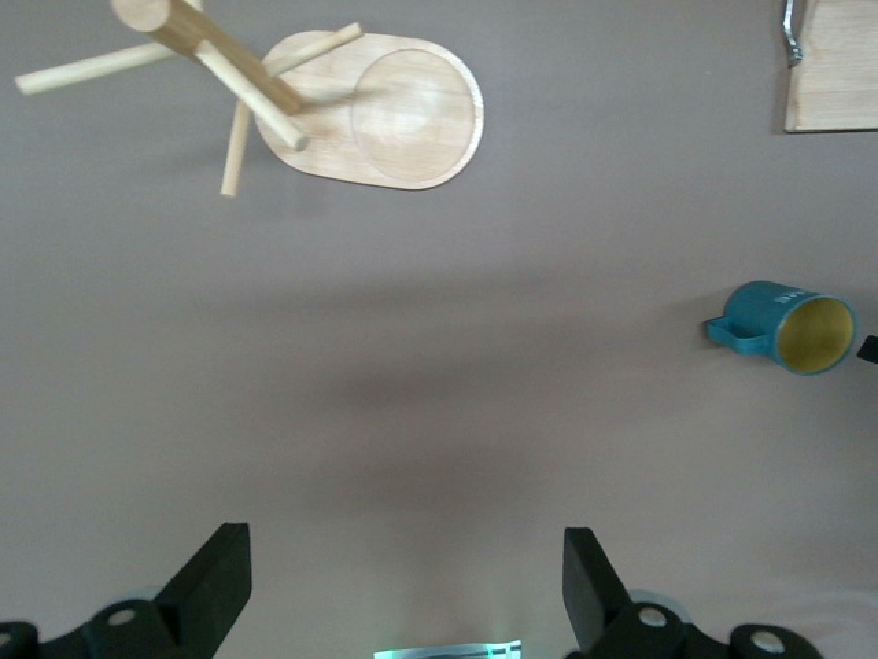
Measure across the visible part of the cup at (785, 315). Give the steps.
Actual size ≈ 7.4 cm
Endpoints: (771, 359), (795, 287)
Size in the image = √((795 − 771)² + (359 − 287)²) = 76 px
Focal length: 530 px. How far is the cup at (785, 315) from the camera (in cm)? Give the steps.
Depth = focal length × actual size / size in the image = 530 × 7.4 / 76 = 51.6 cm
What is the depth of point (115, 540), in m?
0.621
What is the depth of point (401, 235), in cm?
54.4
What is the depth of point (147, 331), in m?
0.555
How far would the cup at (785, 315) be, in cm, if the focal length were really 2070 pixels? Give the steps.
Depth = focal length × actual size / size in the image = 2070 × 7.4 / 76 = 201.6 cm
